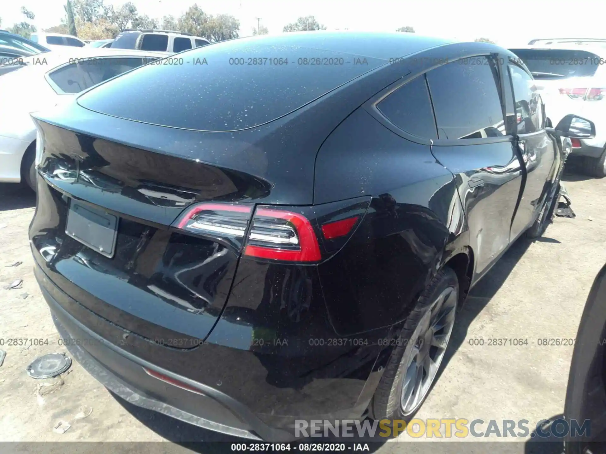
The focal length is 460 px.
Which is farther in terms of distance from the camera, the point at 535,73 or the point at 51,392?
the point at 535,73

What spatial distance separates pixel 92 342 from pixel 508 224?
2.47 meters

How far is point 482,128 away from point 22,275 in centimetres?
327

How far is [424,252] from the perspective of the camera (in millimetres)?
1838

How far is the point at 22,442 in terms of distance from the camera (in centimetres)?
203

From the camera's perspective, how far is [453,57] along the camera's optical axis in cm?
239

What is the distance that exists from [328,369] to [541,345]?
1.95 m

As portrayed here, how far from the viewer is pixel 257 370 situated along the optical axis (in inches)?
58.0

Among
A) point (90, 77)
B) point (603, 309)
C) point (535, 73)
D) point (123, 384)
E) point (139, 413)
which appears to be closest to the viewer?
point (603, 309)

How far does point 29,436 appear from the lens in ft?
6.76

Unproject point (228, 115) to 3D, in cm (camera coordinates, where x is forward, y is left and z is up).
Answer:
(167, 27, 41)

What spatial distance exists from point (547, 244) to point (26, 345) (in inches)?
170

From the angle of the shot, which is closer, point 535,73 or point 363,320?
point 363,320

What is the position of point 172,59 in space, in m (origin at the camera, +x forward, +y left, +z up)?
(2.54, 0.72, 0.93)

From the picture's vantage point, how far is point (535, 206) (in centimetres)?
356

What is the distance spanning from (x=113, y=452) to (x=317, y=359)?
1.14 metres

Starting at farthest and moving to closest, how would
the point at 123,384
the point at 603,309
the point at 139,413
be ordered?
the point at 139,413
the point at 123,384
the point at 603,309

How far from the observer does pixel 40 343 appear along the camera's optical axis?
265 cm

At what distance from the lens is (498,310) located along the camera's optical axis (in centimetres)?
320

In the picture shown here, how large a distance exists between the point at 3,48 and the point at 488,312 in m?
12.3

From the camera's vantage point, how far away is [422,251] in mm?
1824

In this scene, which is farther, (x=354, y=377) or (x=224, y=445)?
(x=224, y=445)

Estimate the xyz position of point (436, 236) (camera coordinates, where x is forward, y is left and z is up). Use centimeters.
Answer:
(191, -56, -4)
